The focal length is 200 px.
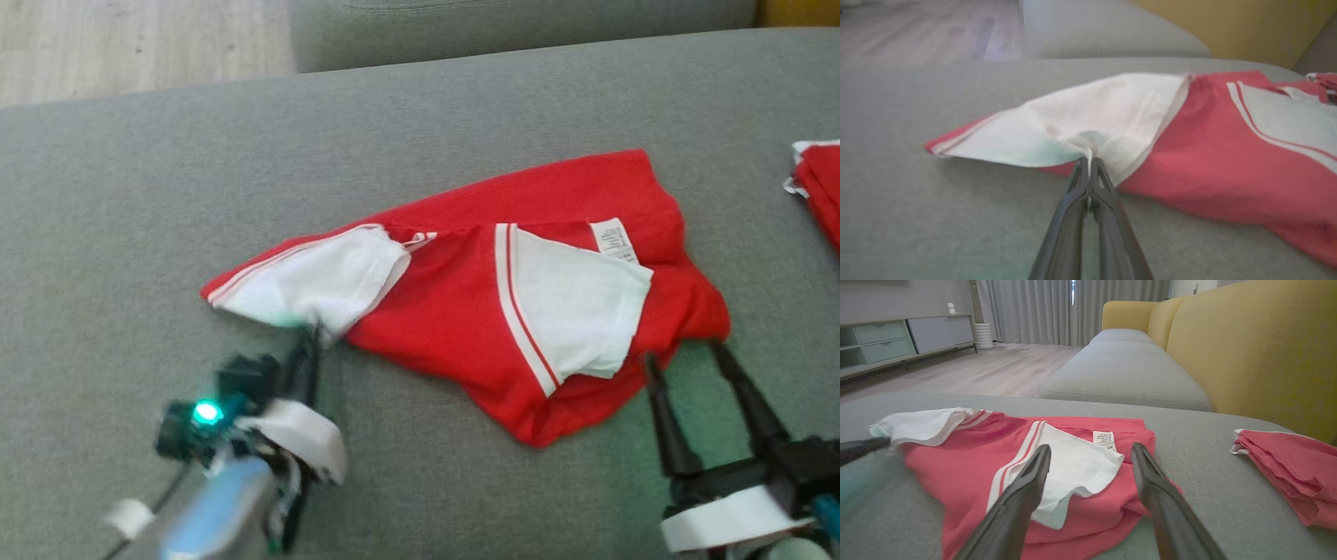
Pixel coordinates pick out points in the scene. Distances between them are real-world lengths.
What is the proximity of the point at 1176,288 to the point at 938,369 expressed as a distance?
9.848 feet

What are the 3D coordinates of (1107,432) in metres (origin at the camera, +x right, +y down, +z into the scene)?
(0.024, 0.016, 0.250)

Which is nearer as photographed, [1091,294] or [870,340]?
[870,340]

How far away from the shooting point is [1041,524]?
15.2cm

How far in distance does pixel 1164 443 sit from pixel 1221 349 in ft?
1.755

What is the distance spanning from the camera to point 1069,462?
8.33 inches

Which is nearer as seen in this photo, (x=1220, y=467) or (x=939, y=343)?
(x=1220, y=467)

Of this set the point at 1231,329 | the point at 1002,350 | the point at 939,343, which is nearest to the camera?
the point at 1231,329

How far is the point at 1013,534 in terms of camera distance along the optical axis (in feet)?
0.207

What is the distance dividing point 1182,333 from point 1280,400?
2.466 ft

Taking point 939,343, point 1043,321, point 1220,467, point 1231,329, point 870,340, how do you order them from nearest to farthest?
point 1220,467, point 1231,329, point 870,340, point 939,343, point 1043,321

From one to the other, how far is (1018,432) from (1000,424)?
0.026 meters

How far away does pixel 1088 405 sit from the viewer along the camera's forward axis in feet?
1.385

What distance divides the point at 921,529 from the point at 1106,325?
281.0 centimetres

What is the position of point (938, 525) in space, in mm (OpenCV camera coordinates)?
(-137, 96, 171)

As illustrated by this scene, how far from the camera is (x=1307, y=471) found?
194 millimetres

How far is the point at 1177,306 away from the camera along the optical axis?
4.621 ft

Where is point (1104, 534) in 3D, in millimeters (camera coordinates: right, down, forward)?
(14, 94, 157)

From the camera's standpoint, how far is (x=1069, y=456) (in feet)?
0.718

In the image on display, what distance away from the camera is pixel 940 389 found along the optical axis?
60.75 inches

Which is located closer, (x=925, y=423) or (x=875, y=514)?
(x=875, y=514)

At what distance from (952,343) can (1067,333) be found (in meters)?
1.832

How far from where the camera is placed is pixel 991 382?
173.3 centimetres
